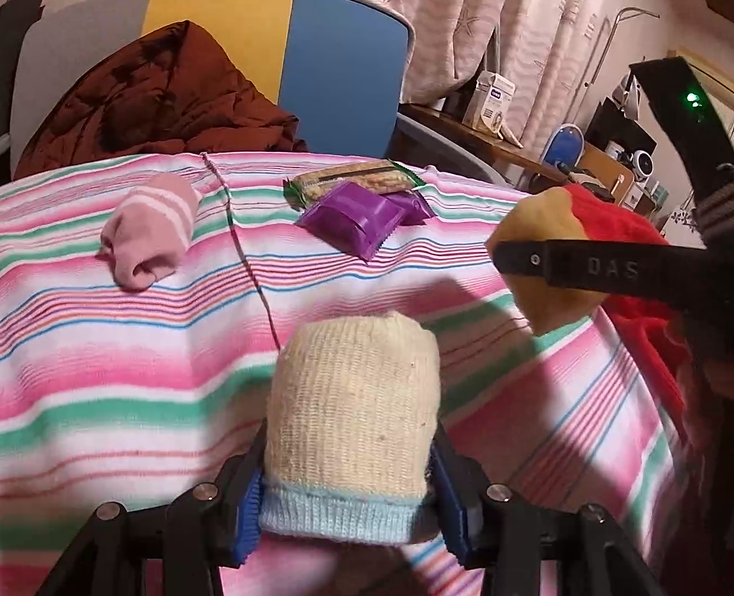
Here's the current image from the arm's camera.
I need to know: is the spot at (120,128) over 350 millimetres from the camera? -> Yes.
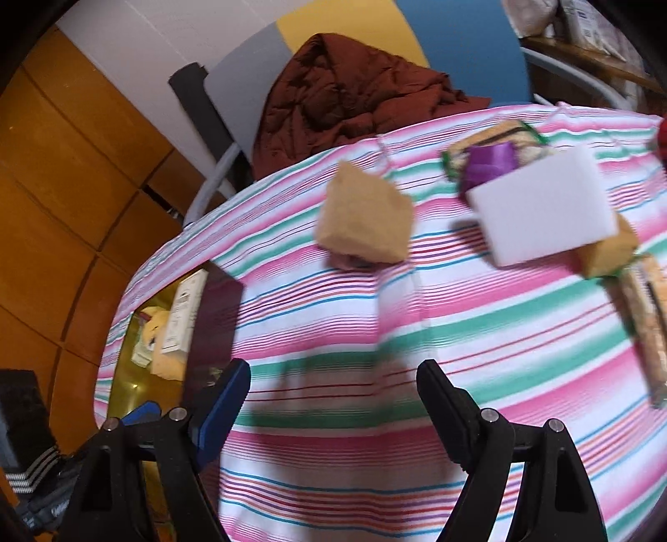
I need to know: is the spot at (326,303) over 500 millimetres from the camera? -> No.
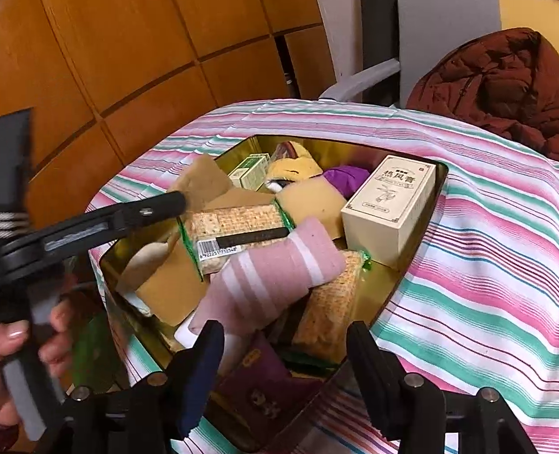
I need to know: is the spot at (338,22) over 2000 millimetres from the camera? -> No.
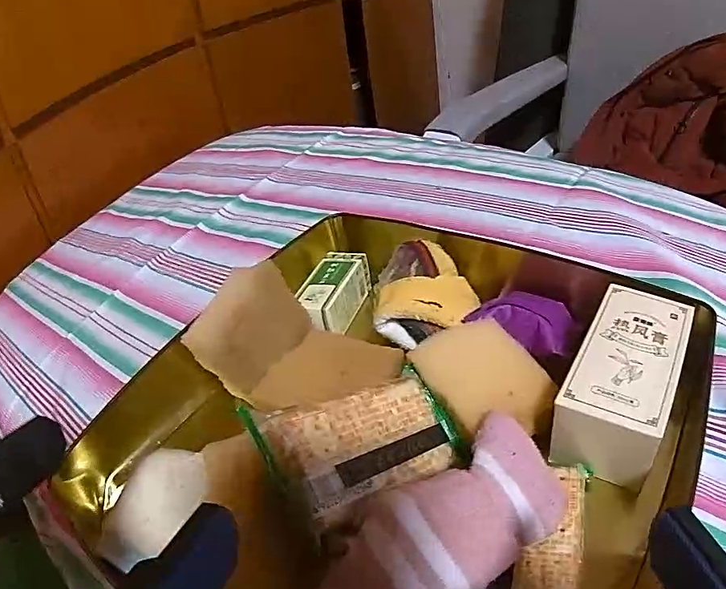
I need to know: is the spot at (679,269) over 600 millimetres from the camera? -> No.
